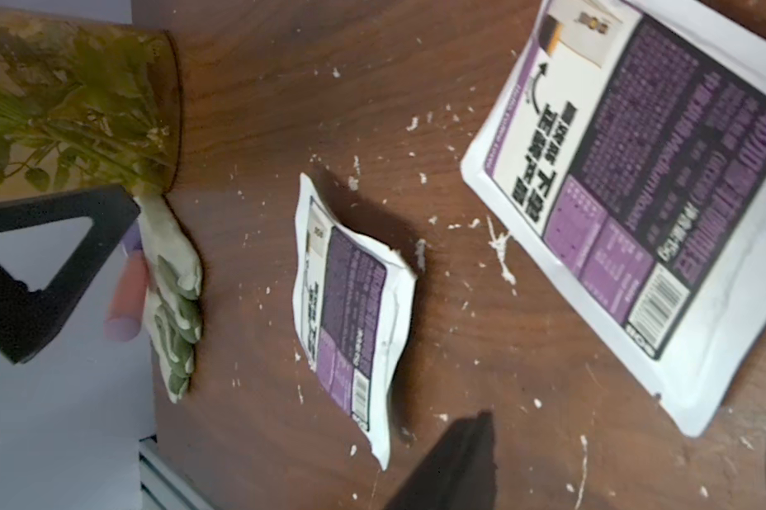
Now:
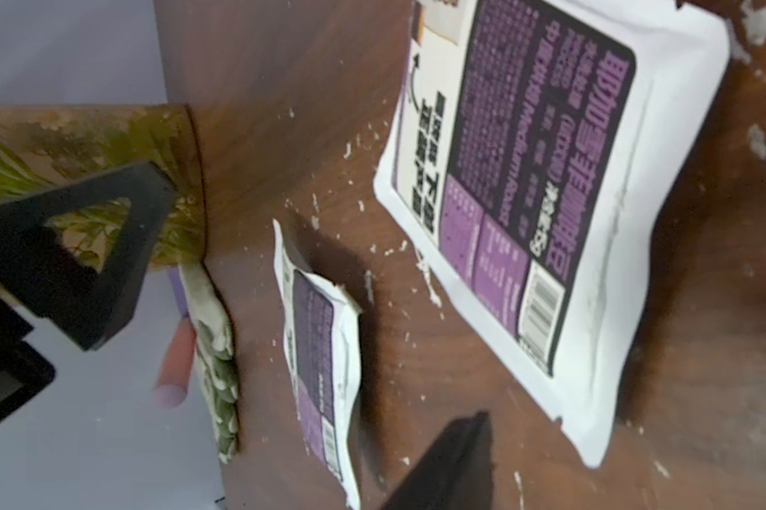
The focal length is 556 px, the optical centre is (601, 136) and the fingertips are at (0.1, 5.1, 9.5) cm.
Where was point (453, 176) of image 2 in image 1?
[575, 178]
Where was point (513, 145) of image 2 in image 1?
[653, 165]
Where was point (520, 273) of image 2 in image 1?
[642, 271]
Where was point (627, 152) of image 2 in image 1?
out of view
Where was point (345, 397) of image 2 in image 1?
[388, 354]
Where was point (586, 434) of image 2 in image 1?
[686, 409]
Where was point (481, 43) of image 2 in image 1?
[630, 72]
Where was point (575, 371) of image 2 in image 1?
[685, 358]
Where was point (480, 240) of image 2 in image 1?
[600, 237]
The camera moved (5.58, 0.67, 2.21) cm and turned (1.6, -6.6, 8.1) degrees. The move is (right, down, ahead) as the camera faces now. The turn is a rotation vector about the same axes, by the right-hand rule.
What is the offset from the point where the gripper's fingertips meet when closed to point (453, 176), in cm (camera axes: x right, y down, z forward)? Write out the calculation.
In image 1: (575, 178)
Lens distortion: small
Without the rotation = (575, 178) rotated by (-1.6, 6.6, -8.1) degrees = (646, 192)
Parallax in x = 646 - 453 = 193 px
Pixels from centre = 646 - 601 = 45 px
Depth = (focal length × move right - pixels from centre × move ahead) / parallax = (556 × 5.58 - 45 × 2.21) / 193 = (3102.48 - 99.45) / 193 = 3003.03 / 193 = 15.6 cm
Right of the camera = (x - centre x) × depth / focal length = (453 - 601) × 15.6 / 556 = -4.2 cm
Down from the camera = (y - centre y) × depth / focal length = (176 - 136) × 15.6 / 556 = 1.1 cm
Offset = (right, down, depth) - fingertips = (-4.2, 1.1, 15.6) - (0.1, 5.1, 9.5) = (-4.3, -4.0, 6.1) cm
Would the fingertips close on that exact spot? no
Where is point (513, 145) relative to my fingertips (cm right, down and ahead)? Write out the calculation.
In image 1: (653, 165)
Lens distortion: small
Without the rotation = (653, 165) rotated by (-1.6, 6.6, -8.1) degrees = (723, 169)
Parallax in x = 723 - 513 = 210 px
Pixels from centre = 723 - 601 = 122 px
Depth = (focal length × move right - pixels from centre × move ahead) / parallax = (556 × 5.58 - 122 × 2.21) / 210 = (3102.48 - 269.62) / 210 = 2832.86 / 210 = 13.5 cm
Right of the camera = (x - centre x) × depth / focal length = (513 - 601) × 13.5 / 556 = -2.1 cm
Down from the camera = (y - centre y) × depth / focal length = (145 - 136) × 13.5 / 556 = 0.2 cm
Offset = (right, down, depth) - fingertips = (-2.1, 0.2, 13.5) - (0.1, 5.1, 9.5) = (-2.2, -4.9, 4.0) cm
Would the fingertips close on that exact spot? no
